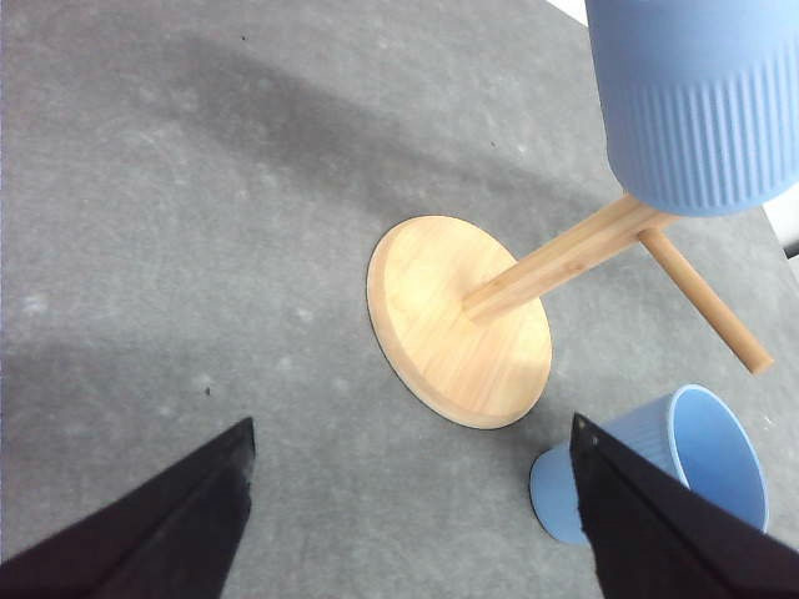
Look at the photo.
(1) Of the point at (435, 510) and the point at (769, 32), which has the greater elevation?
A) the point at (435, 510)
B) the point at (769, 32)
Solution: B)
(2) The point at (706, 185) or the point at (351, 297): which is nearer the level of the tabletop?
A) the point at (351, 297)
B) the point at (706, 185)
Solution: A)
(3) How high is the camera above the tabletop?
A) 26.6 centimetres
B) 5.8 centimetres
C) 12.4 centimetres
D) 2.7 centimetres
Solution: A)
